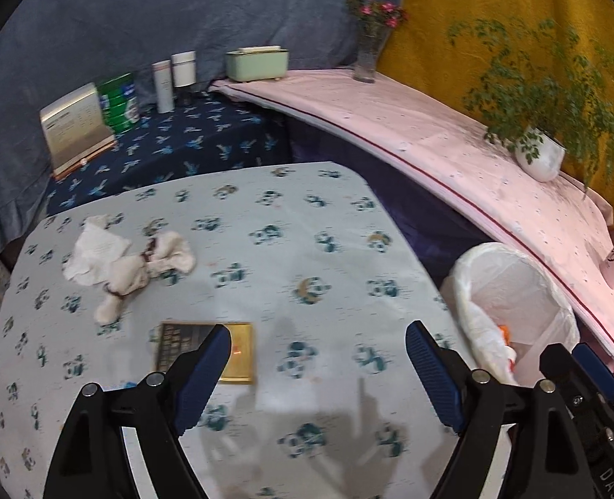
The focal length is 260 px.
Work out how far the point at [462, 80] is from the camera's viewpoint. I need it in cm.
Roughly 72.1 cm
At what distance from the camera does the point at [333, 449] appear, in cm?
Roughly 16.3 cm
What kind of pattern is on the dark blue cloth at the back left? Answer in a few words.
A scattered light leaf-like print
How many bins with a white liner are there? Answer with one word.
One
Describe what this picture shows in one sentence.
Black robotic grippers reach over a table with a light printed cover that holds a crumpled white cloth, a plush-like item and a gold-edged rectangular object, with a lined bin and a pink-covered surface with a potted plant to the right.
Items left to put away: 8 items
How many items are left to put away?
There are 8 items left to put away.
